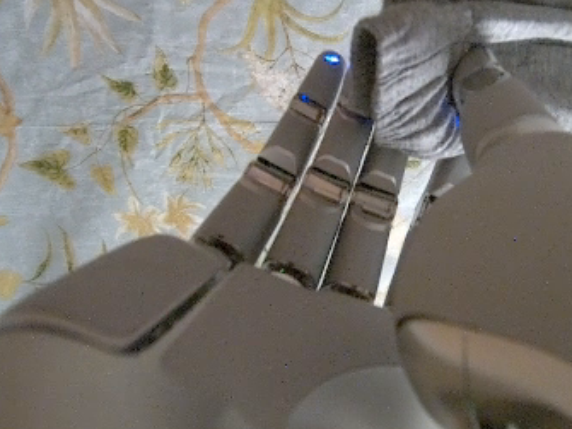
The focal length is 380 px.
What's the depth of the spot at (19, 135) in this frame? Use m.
0.52 meters from the camera.
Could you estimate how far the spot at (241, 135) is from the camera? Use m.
Looks like 0.51 meters.
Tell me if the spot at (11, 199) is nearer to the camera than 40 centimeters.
nope
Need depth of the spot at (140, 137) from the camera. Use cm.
The depth is 52 centimeters.
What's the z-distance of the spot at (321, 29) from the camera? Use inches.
Around 18 inches.
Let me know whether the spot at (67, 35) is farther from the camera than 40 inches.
nope
